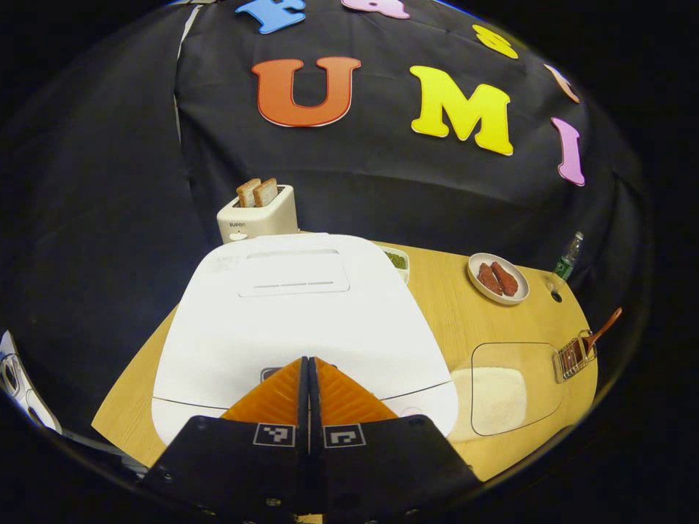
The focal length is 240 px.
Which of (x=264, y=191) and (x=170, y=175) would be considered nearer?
(x=264, y=191)

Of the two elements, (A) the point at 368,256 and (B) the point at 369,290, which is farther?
(A) the point at 368,256

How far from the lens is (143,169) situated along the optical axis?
397 mm

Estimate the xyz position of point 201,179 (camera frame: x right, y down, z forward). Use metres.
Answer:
(-0.457, -0.306, 0.584)

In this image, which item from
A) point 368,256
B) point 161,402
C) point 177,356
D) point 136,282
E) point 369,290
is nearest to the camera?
point 161,402

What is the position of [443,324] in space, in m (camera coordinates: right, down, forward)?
(0.176, 0.126, 0.388)

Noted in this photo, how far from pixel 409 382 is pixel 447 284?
1.275 ft

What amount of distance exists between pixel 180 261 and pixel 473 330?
0.842 m

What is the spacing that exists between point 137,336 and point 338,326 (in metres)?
0.791

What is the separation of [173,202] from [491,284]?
90.6 centimetres

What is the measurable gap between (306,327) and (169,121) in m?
0.738

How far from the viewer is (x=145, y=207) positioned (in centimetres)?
45.2

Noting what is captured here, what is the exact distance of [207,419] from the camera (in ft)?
0.182

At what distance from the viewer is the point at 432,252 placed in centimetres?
60.4

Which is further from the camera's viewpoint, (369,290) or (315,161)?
(315,161)

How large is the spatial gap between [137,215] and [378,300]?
67.7cm

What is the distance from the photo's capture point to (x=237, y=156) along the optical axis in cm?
55.3

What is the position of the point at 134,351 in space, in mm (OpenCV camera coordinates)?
(-725, 354, 481)

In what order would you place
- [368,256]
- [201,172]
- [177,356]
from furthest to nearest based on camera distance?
1. [201,172]
2. [368,256]
3. [177,356]

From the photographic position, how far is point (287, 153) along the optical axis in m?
0.561

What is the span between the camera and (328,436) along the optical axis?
6.0cm

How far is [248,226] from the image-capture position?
1.214ft

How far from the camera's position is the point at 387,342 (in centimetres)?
17.5
